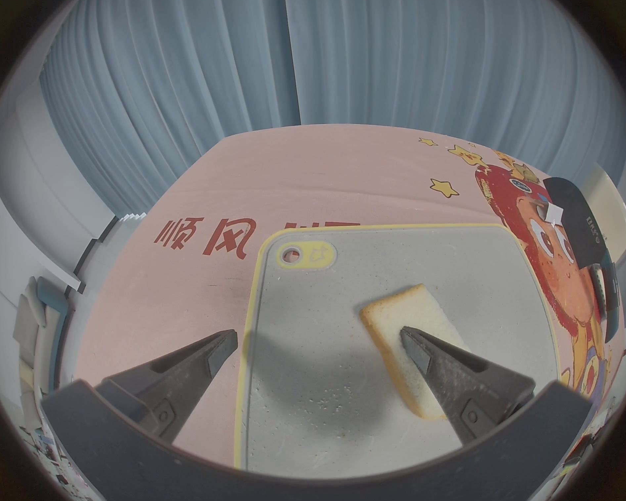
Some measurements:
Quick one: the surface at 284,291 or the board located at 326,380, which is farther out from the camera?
the surface at 284,291
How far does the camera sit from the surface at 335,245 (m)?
0.133 meters
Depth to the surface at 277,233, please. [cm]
14.4 centimeters
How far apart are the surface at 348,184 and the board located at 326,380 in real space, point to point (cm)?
17.9 centimeters
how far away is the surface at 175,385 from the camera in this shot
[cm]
4.3 centimeters
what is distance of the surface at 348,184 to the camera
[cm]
18.2 centimeters
